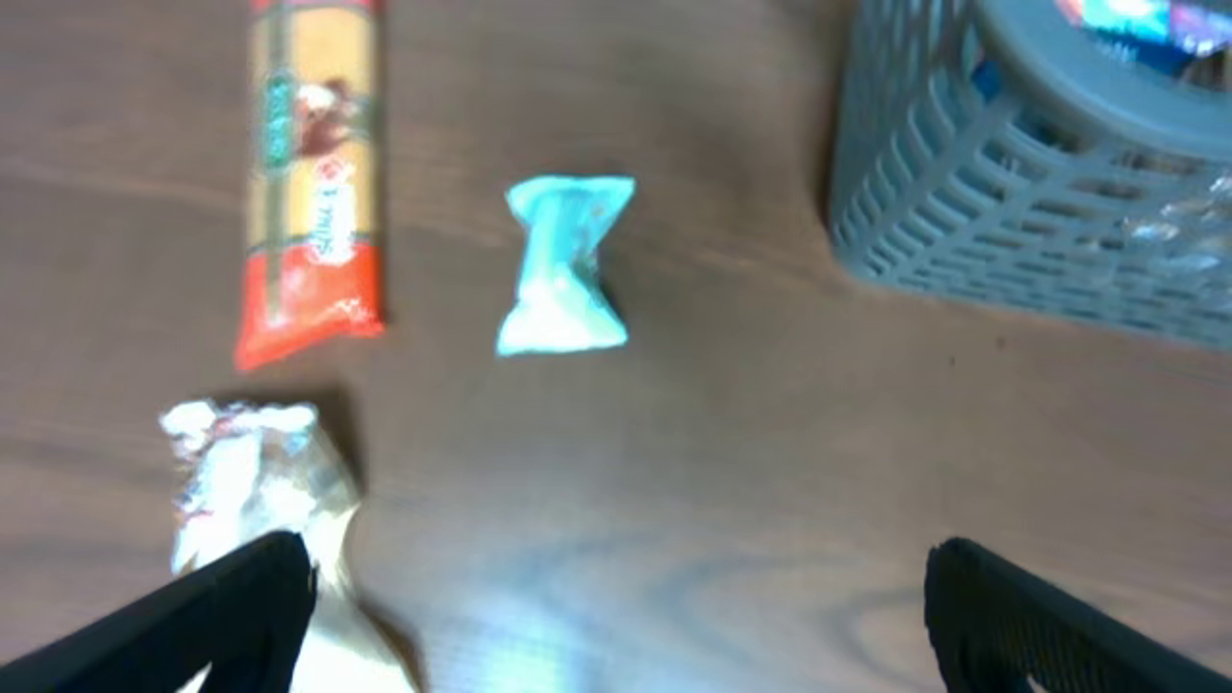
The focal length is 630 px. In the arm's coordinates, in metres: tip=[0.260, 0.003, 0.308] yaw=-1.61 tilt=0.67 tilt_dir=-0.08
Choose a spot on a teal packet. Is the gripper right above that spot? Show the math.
Teal packet: at (563, 320)
Going straight down, the gripper lands at: (602, 502)
Offset right in the image ≈ -0.026 m
Offset up in the image ≈ 0.112 m
Image right, in the arm's axes = (cos(yaw), sin(yaw)) = (cos(-1.61), sin(-1.61)) = (-0.039, -0.999)
Image up, in the arm's axes = (-sin(yaw), cos(yaw)) = (0.999, -0.039)
Move = offset right × image right + offset up × image up = -0.026 × (-0.039, -0.999) + 0.112 × (0.999, -0.039) = (0.113, 0.022) m
New position = tip + move = (0.260, 0.003) + (0.113, 0.022) = (0.373, 0.025) m
Distance to move = √(0.113² + 0.022²) = 0.115 m
Lined up (within 0.02 m)? 0.115 ≥ 0.02, so no
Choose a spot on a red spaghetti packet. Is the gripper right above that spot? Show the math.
Red spaghetti packet: at (314, 262)
Going straight down, the gripper lands at: (602, 502)
Offset right in the image ≈ -0.189 m
Offset up in the image ≈ 0.150 m
Image right, in the arm's axes = (cos(yaw), sin(yaw)) = (cos(-1.61), sin(-1.61)) = (-0.039, -0.999)
Image up, in the arm's axes = (-sin(yaw), cos(yaw)) = (0.999, -0.039)
Move = offset right × image right + offset up × image up = -0.189 × (-0.039, -0.999) + 0.150 × (0.999, -0.039) = (0.157, 0.183) m
New position = tip + move = (0.260, 0.003) + (0.157, 0.183) = (0.417, 0.186) m
Distance to move = √(0.157² + 0.183²) = 0.241 m
Lined up (within 0.02 m)? 0.241 ≥ 0.02, so no
